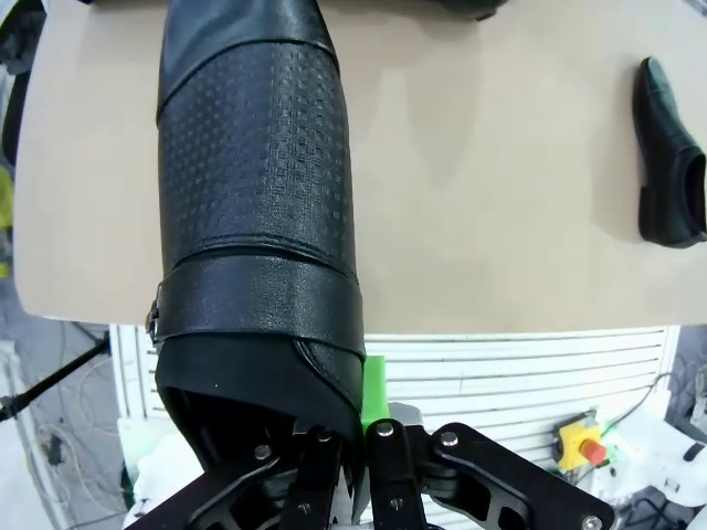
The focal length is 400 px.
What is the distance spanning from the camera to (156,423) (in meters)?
0.53

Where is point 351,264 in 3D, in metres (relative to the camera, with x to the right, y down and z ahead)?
(-0.002, -0.002, 0.124)

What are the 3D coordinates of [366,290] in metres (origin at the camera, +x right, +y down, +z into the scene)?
(0.007, 0.019, 0.409)

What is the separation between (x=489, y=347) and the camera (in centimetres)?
59.1

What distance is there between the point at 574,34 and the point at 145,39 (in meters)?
0.52

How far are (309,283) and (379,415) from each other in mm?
47

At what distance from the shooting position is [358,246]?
1.320 feet

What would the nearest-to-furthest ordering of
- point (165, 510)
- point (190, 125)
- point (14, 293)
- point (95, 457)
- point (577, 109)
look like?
1. point (165, 510)
2. point (190, 125)
3. point (577, 109)
4. point (14, 293)
5. point (95, 457)

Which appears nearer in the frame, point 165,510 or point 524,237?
point 165,510

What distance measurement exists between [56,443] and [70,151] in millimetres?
1555

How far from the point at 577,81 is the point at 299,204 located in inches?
18.72

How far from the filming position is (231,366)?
0.10 metres

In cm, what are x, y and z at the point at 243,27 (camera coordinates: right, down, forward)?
(-3.9, -8.3, 11.4)

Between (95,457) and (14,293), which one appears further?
(95,457)

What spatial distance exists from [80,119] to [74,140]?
24 mm

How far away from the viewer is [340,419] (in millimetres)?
105

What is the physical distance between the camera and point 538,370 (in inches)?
24.02

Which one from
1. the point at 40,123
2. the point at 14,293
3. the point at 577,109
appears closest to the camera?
the point at 40,123

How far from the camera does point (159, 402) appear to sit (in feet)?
1.74

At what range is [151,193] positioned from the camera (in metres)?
0.36

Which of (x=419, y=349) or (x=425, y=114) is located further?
(x=419, y=349)

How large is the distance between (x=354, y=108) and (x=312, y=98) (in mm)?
289

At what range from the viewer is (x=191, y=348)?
9.7cm
